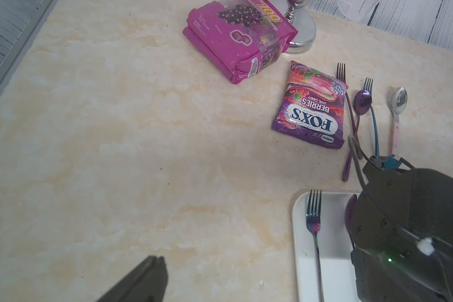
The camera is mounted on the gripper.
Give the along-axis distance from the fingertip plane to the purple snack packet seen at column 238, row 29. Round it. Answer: 13 inches
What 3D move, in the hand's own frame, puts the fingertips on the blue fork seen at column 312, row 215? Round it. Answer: right by 3 inches, then down by 6 inches, then forward by 7 inches
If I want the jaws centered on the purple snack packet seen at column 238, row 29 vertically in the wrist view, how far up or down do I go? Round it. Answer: up by 3 inches
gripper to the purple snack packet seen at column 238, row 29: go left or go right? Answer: left
